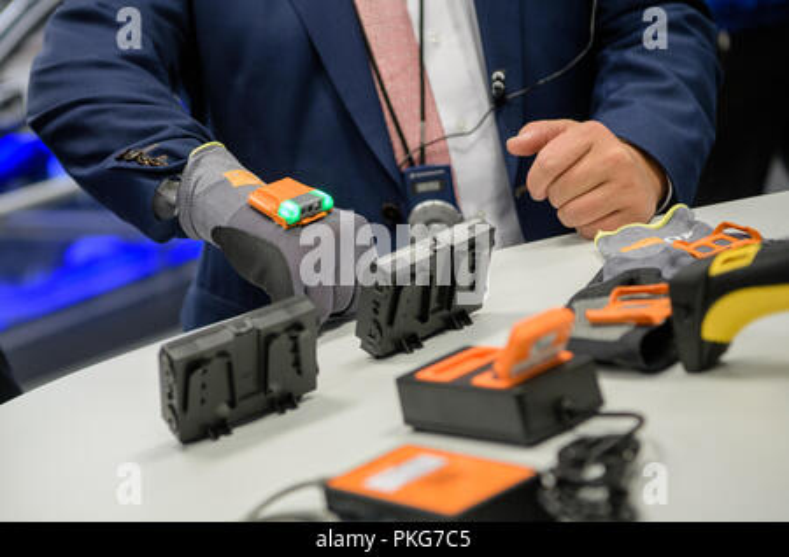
Prompt: the black cable located at (593, 475) how wide
Give it in mm.
Response: The width of the black cable located at (593, 475) is 48 millimeters.

Prompt: distance camera the grey glove located at (263, 235)
Give it in mm.
Response: Along the camera's viewing axis, the grey glove located at (263, 235) is 986 millimeters out.

Prompt: What's the distance between the black cable located at (593, 475) and the grey glove located at (263, 235)? Give it in mm.
Response: Measured point to point, the black cable located at (593, 475) and the grey glove located at (263, 235) are 327 millimeters apart.

